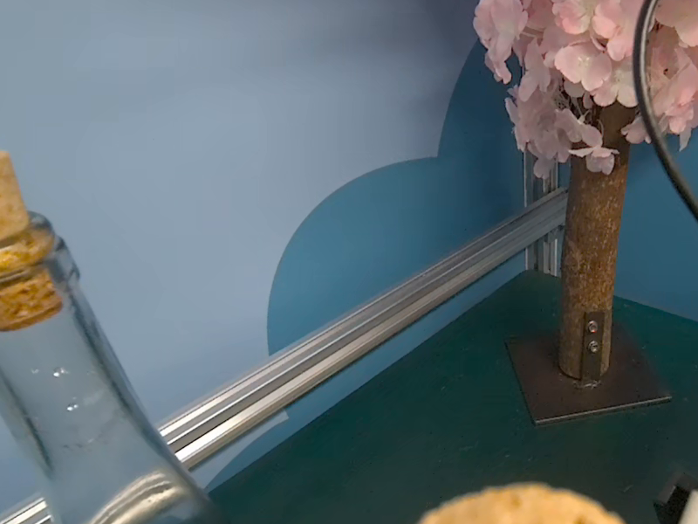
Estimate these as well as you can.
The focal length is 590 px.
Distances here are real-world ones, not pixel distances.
Operator: Let me check the distance from the spot at (58, 185) to the spot at (208, 203).
Robot: Around 95 millimetres.
Operator: Let me check the distance from the spot at (530, 331) to the spot at (74, 230).
Robot: Around 433 millimetres.
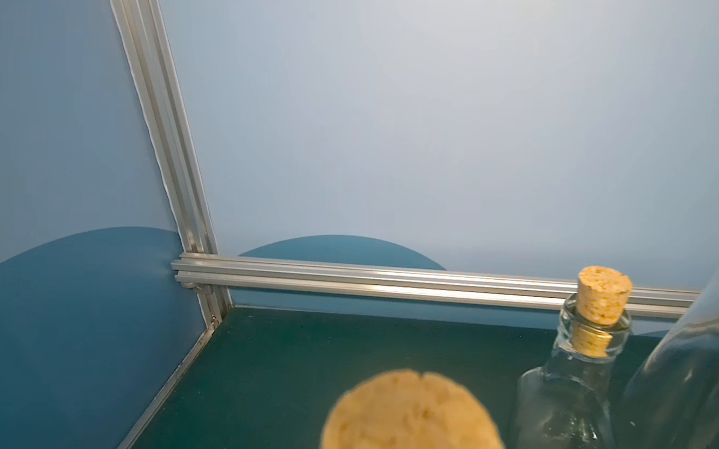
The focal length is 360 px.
Operator: Let me check the distance from the spot at (231, 126) to the spot at (45, 148).
Robot: Around 178 millimetres.
Operator: Let me check the distance from the spot at (512, 32) to the spot at (496, 252).
Robot: Around 261 millimetres.
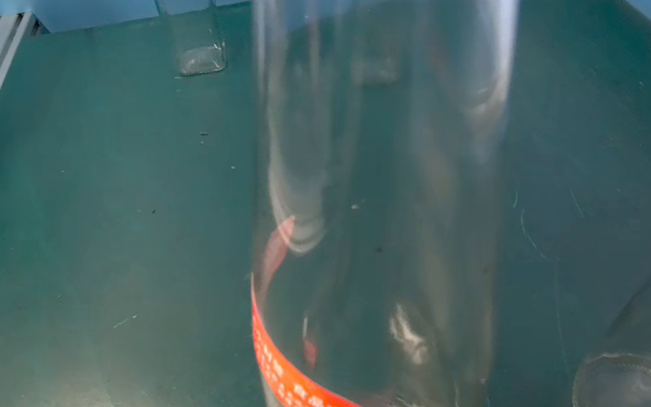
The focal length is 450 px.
Operator: Let me check the distance from the spot at (193, 332) to the spot at (567, 403).
Robot: Around 242 millimetres.
Operator: Let me check the distance from the spot at (108, 364) to the spot at (168, 11).
Robot: Around 327 millimetres.
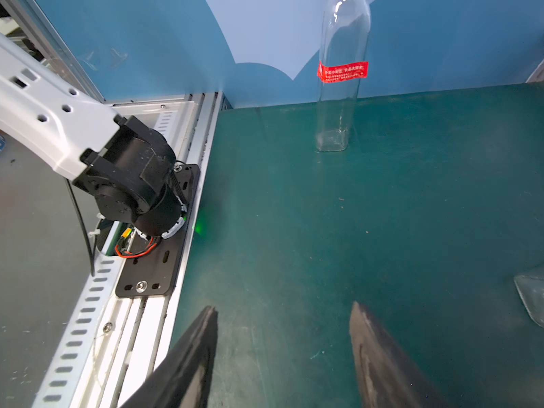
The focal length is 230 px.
Operator: Let me check the distance from the spot at (138, 236) to the spot at (485, 48).
Robot: Around 690 millimetres.
Operator: Let me check the distance from the red label seen at (342, 71) to the spot at (387, 339).
Robot: Around 300 millimetres.
